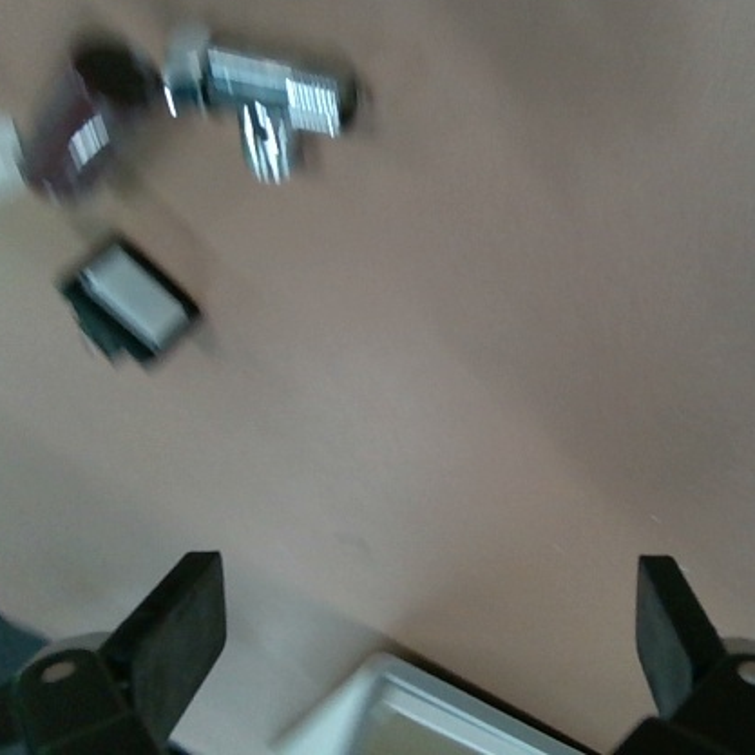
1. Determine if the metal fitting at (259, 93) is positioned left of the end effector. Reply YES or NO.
YES.
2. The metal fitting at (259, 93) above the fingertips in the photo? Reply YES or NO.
YES.
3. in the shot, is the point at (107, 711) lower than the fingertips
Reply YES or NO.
YES.
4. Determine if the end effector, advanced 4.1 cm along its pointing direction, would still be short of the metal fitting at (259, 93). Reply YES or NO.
YES.
